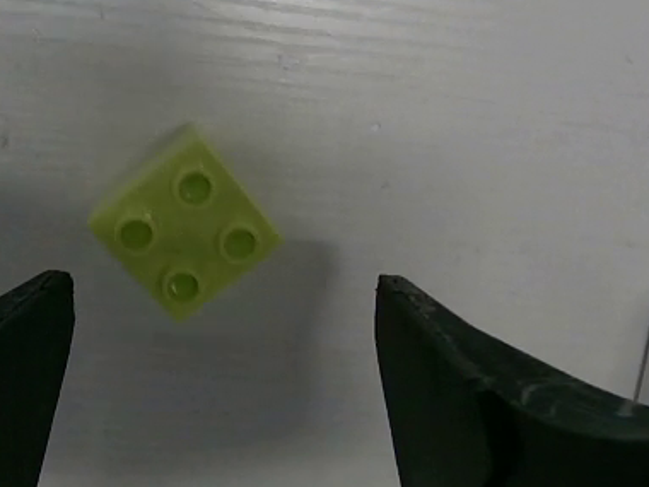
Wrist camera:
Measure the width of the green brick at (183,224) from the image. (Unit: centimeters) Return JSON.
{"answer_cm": 3.1}

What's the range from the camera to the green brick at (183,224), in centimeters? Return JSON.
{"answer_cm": 14.9}

